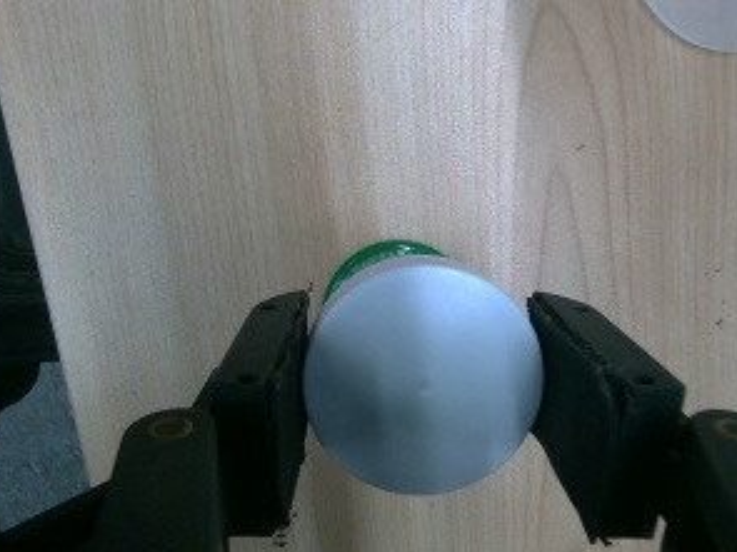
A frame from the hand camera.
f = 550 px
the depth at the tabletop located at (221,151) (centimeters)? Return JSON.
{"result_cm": 13.2}

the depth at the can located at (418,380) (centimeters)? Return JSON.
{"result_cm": 8.6}

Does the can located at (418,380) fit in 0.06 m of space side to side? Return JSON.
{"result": true}

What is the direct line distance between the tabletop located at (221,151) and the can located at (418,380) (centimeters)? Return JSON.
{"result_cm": 8.0}

